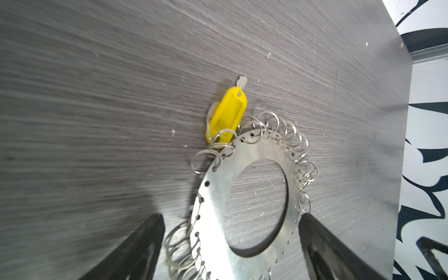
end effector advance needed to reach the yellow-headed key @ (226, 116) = 5.3 centimetres
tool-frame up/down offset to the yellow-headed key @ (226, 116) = 4.4 centimetres up
